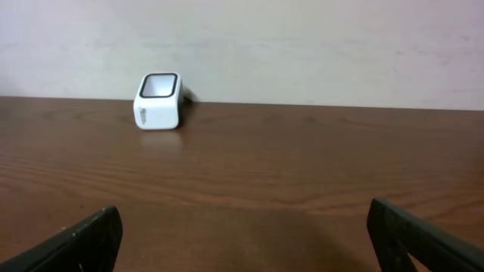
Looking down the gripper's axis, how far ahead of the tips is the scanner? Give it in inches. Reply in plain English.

15.0 in or so.

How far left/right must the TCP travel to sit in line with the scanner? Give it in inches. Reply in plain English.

6.2 in left, roughly.

